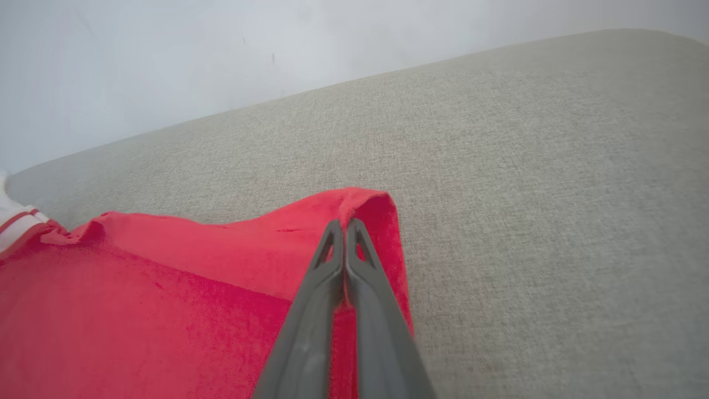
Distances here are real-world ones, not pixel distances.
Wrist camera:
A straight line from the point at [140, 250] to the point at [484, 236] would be 8.5 inches long.
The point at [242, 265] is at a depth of 5.7 inches.
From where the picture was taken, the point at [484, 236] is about 5.4 inches away.
